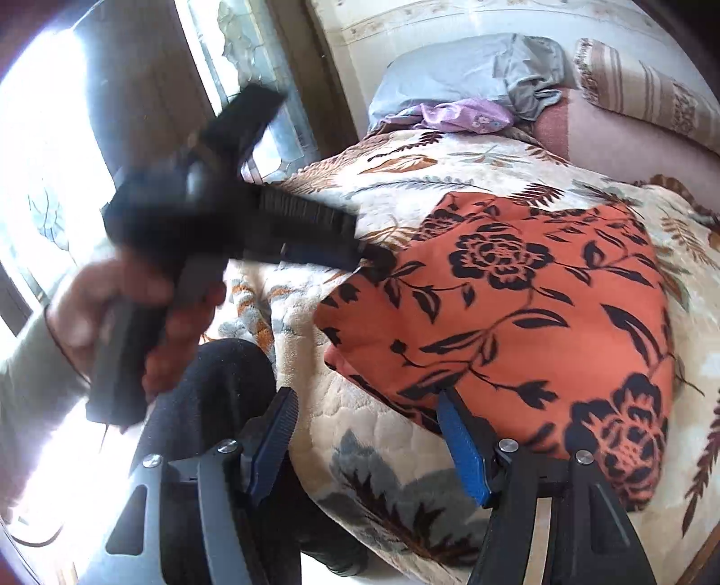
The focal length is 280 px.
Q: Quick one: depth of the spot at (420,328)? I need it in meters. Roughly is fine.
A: 0.16 meters
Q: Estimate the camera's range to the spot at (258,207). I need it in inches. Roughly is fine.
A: 4 inches
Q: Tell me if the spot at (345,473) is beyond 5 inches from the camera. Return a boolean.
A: true
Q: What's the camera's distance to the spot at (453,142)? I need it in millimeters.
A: 550 millimeters
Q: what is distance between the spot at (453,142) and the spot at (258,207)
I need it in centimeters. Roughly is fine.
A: 64 centimeters
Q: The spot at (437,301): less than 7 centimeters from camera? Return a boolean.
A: false
